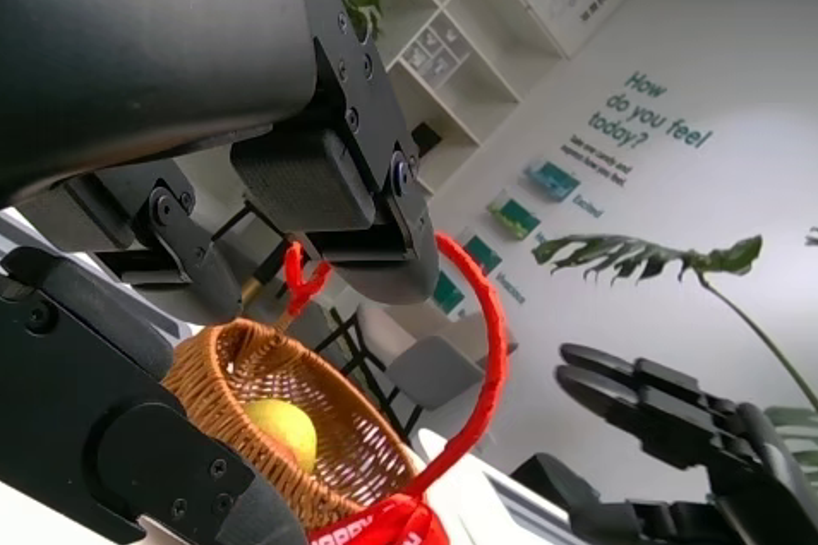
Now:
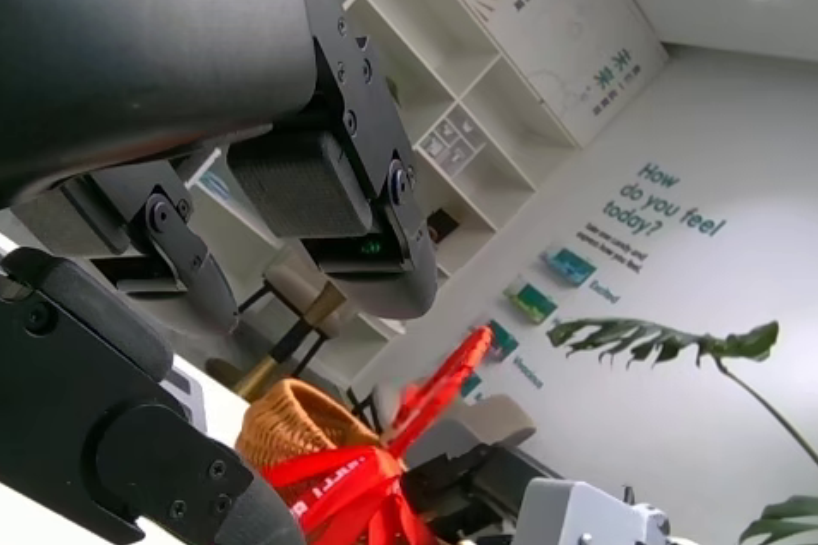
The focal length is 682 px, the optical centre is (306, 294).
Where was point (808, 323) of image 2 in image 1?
[791, 235]
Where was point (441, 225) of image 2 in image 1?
[424, 139]
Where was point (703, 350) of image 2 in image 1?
[687, 265]
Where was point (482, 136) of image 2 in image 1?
[466, 45]
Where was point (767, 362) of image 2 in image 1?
[748, 276]
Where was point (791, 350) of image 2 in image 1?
[772, 263]
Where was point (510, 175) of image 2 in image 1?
[494, 86]
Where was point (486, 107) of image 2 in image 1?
[470, 13]
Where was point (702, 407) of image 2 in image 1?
[681, 319]
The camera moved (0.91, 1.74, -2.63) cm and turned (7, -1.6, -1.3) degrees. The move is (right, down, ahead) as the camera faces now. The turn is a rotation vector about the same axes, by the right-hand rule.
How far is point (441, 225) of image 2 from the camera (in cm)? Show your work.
Match in image 1: (424, 139)
Lens distortion: small
Corrected for the turn = (424, 139) rotated by (-7, 1.6, 1.3) degrees = (444, 227)
Shift in x = 444 − 441 = 3 px, too small to triangulate
Estimated depth ≈ 448.5 cm
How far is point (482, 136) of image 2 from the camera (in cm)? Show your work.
Match in image 1: (466, 45)
Lens distortion: small
Corrected for the turn = (466, 45) rotated by (-7, 1.6, 1.3) degrees = (485, 138)
Shift in x = 485 − 482 = 3 px, too small to triangulate
Estimated depth ≈ 408.6 cm
